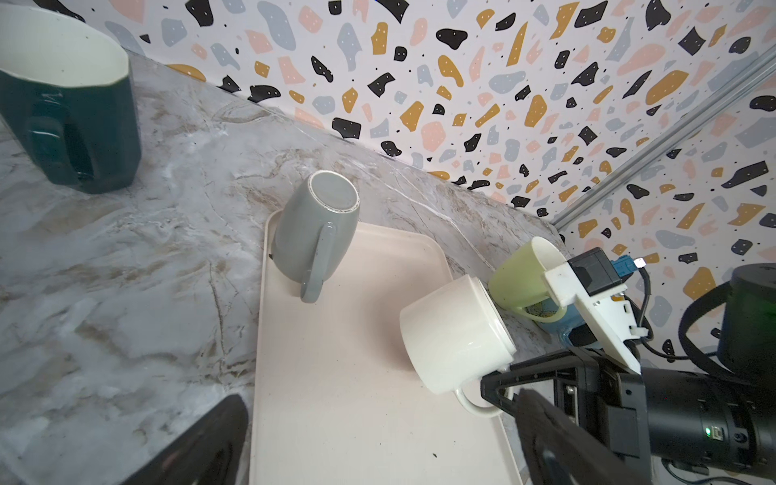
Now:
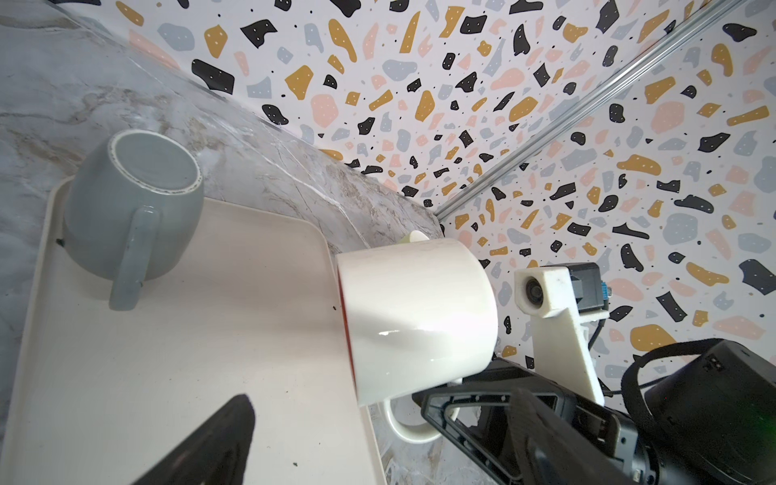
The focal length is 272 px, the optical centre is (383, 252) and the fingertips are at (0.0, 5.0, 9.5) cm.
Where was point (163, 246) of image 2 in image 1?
[334, 253]
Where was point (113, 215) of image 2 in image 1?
[309, 231]
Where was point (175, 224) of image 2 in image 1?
[341, 236]
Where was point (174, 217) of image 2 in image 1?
[341, 230]
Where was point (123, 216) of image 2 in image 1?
[314, 232]
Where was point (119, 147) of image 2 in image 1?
[313, 183]
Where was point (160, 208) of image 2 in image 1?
[336, 224]
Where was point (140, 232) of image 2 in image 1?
[324, 242]
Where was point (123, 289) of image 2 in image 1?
[312, 285]
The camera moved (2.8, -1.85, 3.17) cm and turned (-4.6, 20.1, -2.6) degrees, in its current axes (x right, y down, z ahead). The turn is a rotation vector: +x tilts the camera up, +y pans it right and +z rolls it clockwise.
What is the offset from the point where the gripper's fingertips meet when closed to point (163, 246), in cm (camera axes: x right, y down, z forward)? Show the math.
Same point in image 1: (334, 253)
Lens distortion: small
With the camera's turn undone = (334, 253) rotated by (4.6, -20.1, 2.6) degrees = (224, 225)
Disparity in x = 224 - 163 = 61 px
Pixels from centre = 224 - 383 = -159 px
Depth = (focal length * move right - pixels from centre * move ahead) / disparity = (272 * 2.8 - (-159) * 3.17) / 61 = (761.6 - (-504.03)) / 61 = 1265.63 / 61 = 20.7 cm
Right of the camera = (x - centre x) * depth / focal length = (163 - 383) * 20.7 / 272 = -16.7 cm
Down from the camera = (y - centre y) * depth / focal length = (246 - 252) * 20.7 / 272 = -0.5 cm
Offset = (right, down, depth) - fingertips = (-16.7, -0.5, 20.7) - (0.0, 5.0, 9.5) = (-16.7, -5.5, 11.2) cm
Is that point where the fingertips would close? no
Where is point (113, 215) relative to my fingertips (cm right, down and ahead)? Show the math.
Same point in image 1: (309, 231)
Lens distortion: small
With the camera's turn undone = (309, 231) rotated by (4.6, -20.1, 2.6) degrees = (191, 196)
Disparity in x = 191 - 113 = 78 px
Pixels from centre = 191 - 383 = -192 px
Depth = (focal length * move right - pixels from centre * move ahead) / disparity = (272 * 2.8 - (-192) * 3.17) / 78 = (761.6 - (-608.64)) / 78 = 1370.24 / 78 = 17.6 cm
Right of the camera = (x - centre x) * depth / focal length = (113 - 383) * 17.6 / 272 = -17.5 cm
Down from the camera = (y - centre y) * depth / focal length = (215 - 252) * 17.6 / 272 = -2.4 cm
Offset = (right, down, depth) - fingertips = (-17.5, -2.4, 17.6) - (0.0, 5.0, 9.5) = (-17.5, -7.4, 8.1) cm
Is that point where the fingertips would close? no
